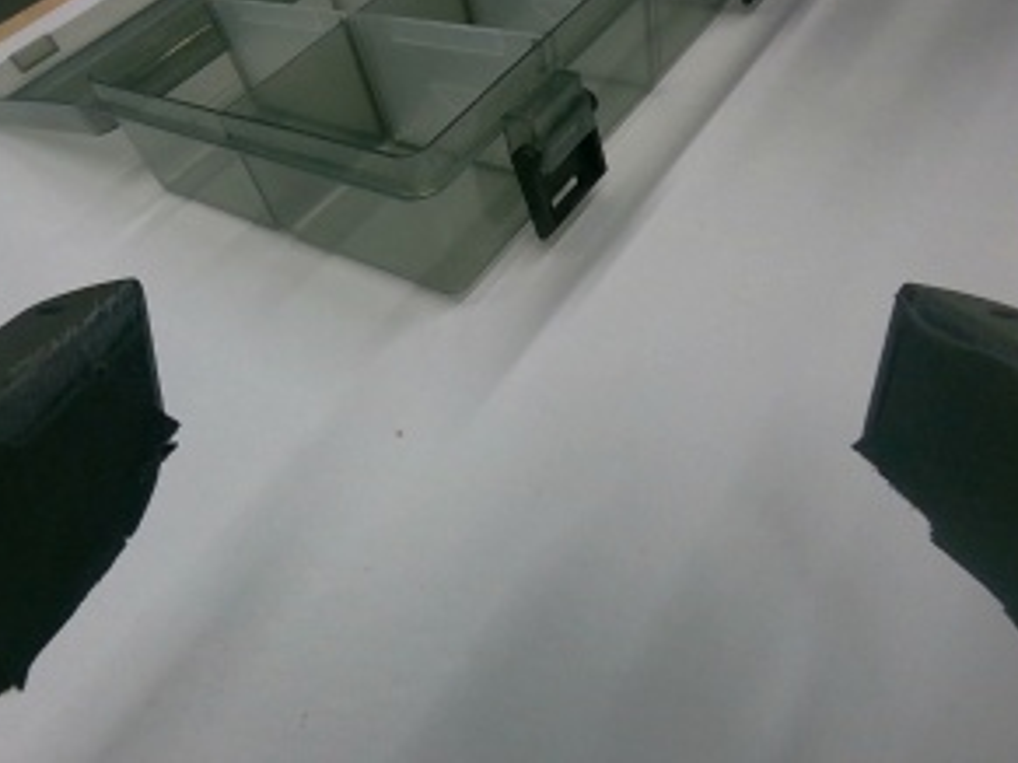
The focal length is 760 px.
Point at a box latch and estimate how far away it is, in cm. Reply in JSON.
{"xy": [550, 127], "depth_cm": 16.8}
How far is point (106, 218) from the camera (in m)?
0.24
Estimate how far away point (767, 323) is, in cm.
15.6
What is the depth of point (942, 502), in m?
0.07
